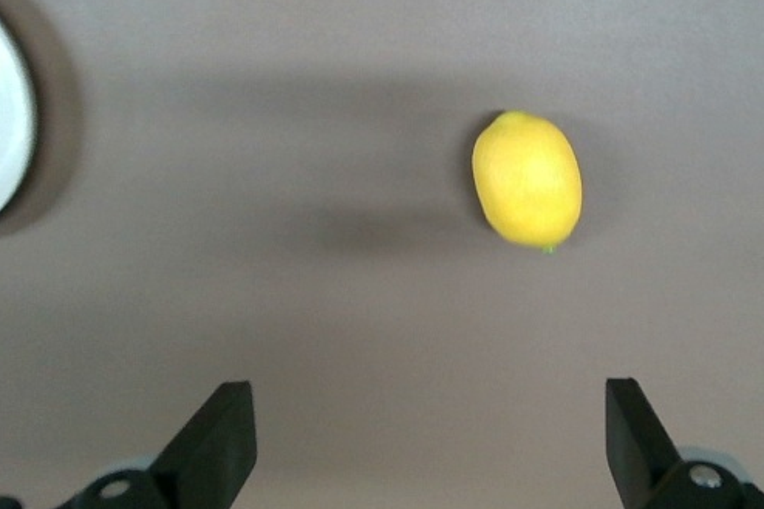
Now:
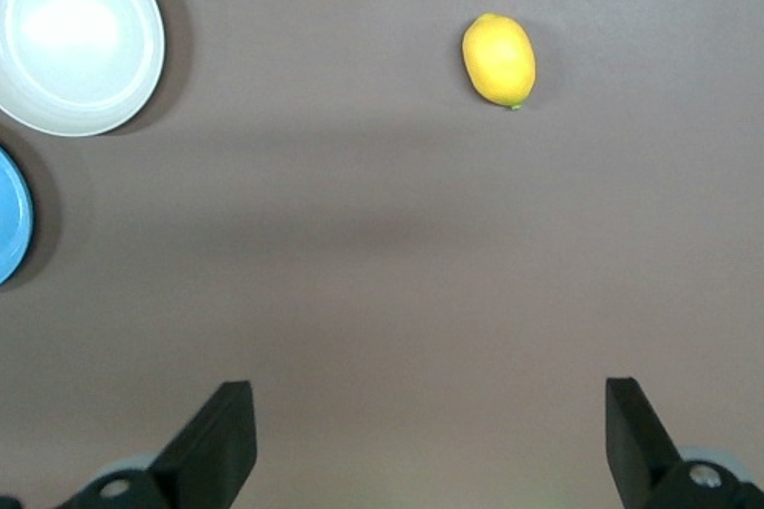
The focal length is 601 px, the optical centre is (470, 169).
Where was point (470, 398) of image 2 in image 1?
out of view
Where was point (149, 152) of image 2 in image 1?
[17, 266]
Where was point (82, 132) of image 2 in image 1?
out of view
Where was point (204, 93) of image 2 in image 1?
[97, 191]
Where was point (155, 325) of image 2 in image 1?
out of view
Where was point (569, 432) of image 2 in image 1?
out of view
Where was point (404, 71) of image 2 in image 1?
[385, 180]
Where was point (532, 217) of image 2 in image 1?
[560, 395]
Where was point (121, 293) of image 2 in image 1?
out of view
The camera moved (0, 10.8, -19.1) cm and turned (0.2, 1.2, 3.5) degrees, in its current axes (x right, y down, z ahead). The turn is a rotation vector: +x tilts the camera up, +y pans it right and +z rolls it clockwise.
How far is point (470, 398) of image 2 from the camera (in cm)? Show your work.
Same point in image 1: out of view, so can't triangulate
Depth by eye ~ 64.5 cm
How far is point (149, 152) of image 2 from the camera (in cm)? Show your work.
Same point in image 1: (17, 266)
Lens distortion: small
Corrected for the turn = (17, 266) rotated by (-0.2, -1.2, -3.5) degrees = (4, 298)
Parallax in y = 298 - 152 = 146 px
Pixels from centre = 298 - 169 = 129 px
Depth = (focal length * move down - pixels from centre * move ahead) / parallax = (601 * 10.8 - 129 * (-19.1)) / 146 = (6490.8 - (-2463.9)) / 146 = 8954.7 / 146 = 61.3 cm
